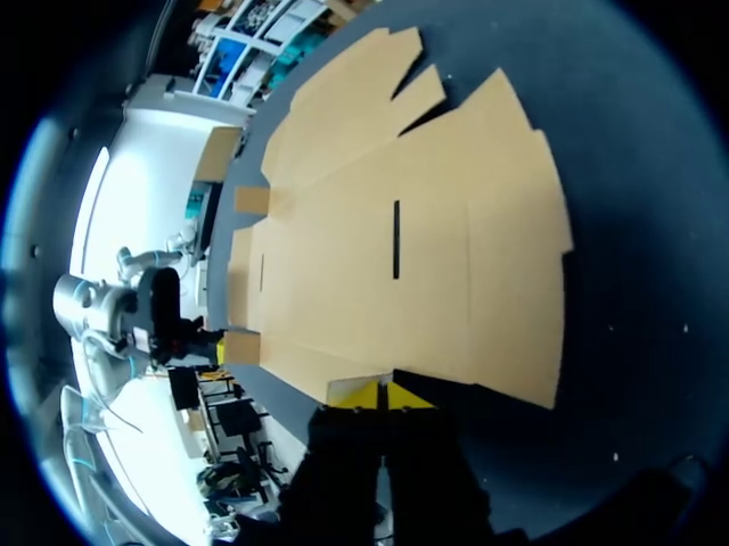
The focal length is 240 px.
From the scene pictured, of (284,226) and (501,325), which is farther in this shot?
(284,226)

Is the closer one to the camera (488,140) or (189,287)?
(488,140)

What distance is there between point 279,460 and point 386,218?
2.925 m

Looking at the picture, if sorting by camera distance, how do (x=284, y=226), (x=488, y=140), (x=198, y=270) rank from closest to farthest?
(x=488, y=140) → (x=284, y=226) → (x=198, y=270)

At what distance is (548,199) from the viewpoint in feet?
0.233

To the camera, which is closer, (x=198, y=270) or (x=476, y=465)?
(x=476, y=465)

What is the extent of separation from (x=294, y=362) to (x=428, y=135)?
193mm

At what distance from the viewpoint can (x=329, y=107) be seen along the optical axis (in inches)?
7.30

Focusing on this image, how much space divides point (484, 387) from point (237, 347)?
24.0 cm

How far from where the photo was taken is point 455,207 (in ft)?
0.331

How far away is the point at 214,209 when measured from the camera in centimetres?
99.7

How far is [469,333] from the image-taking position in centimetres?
9.4

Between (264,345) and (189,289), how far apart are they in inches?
118.46

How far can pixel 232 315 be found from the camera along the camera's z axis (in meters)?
0.273

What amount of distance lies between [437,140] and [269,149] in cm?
30.6

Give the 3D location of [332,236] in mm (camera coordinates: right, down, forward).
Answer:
(-34, -39, 161)

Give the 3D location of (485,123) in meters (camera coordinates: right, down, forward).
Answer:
(0.051, -0.083, 0.087)

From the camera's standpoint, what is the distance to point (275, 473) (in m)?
2.069

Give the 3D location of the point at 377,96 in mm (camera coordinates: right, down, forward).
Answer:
(-3, -154, 140)

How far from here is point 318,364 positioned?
0.536ft

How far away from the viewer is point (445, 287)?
0.339 feet

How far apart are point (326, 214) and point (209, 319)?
0.610 meters

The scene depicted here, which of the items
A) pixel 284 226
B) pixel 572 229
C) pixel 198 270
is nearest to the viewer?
pixel 572 229
